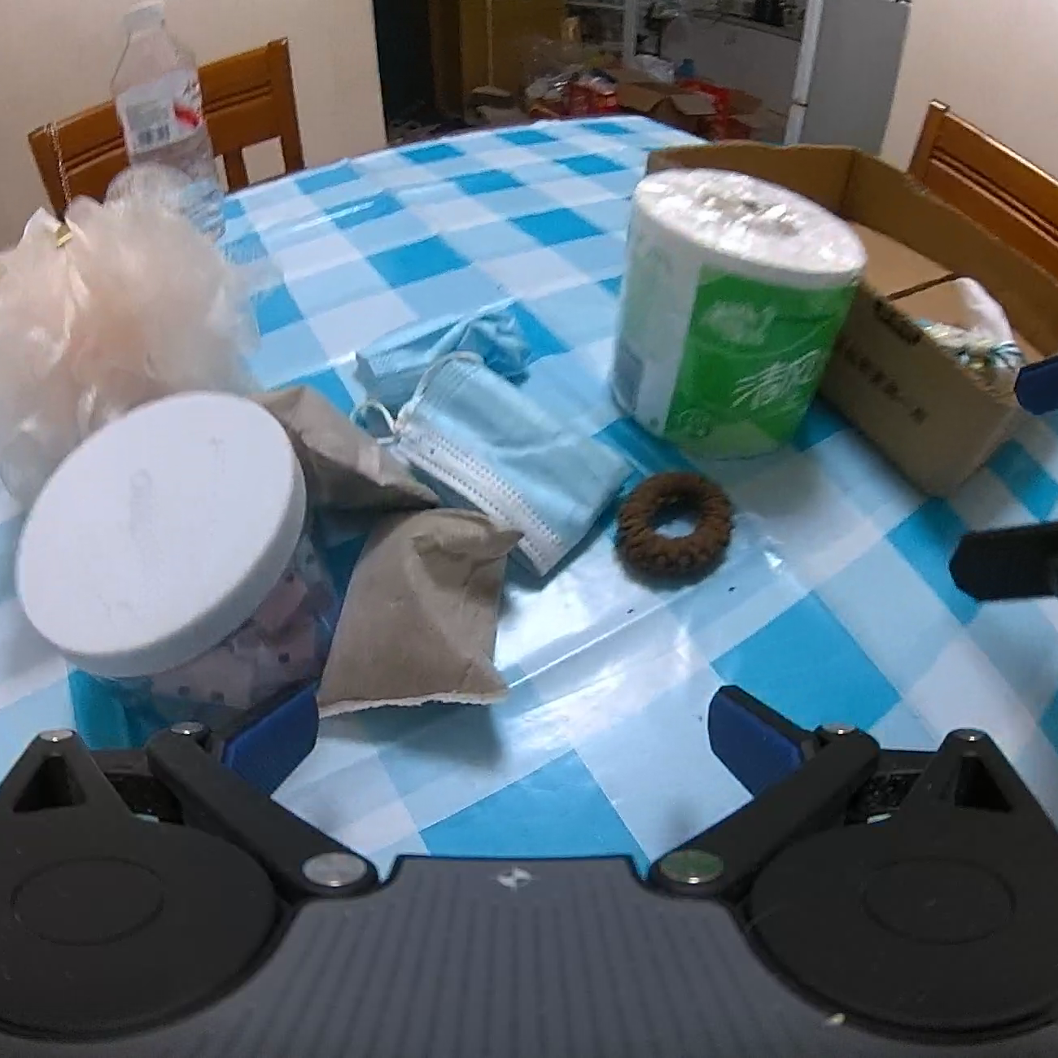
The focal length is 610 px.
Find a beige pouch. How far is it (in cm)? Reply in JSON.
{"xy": [418, 622], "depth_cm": 17.5}
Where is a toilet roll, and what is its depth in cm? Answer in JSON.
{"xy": [739, 277], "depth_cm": 18.3}
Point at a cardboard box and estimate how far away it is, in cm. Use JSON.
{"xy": [937, 424], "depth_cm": 21.6}
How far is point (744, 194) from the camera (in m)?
0.213
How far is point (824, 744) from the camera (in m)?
0.089
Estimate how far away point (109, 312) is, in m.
0.168
